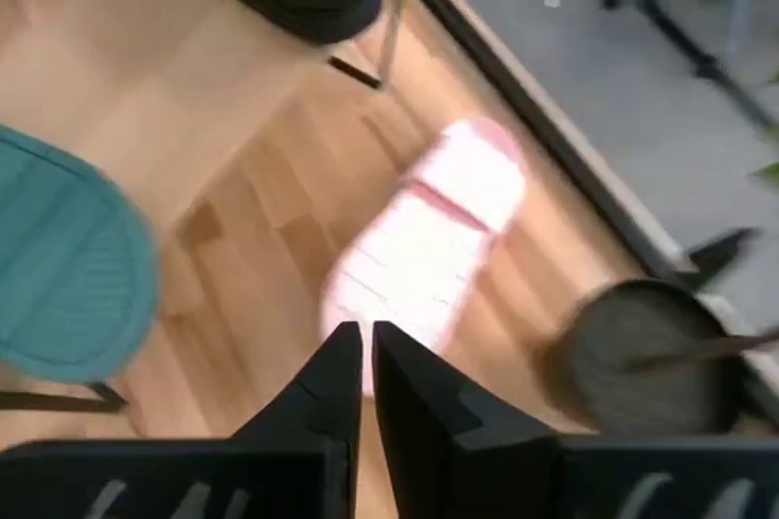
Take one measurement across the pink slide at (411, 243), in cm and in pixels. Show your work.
Actual span ~ 9.5 cm
Edges: (377, 216), (469, 290)
Span in pixels = sqrt((469 - 377)**2 + (290 - 216)**2) = 118 px
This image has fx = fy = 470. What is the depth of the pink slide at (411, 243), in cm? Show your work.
Distance from the camera = focal length * actual span / span in pixels = 470 * 9.5 / 118 = 37.8 cm
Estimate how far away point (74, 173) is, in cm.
23.2
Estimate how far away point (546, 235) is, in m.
0.444
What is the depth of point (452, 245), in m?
0.382
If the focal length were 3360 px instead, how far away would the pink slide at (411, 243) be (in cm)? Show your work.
Distance from the camera = focal length * actual span / span in pixels = 3360 * 9.5 / 118 = 270.5 cm
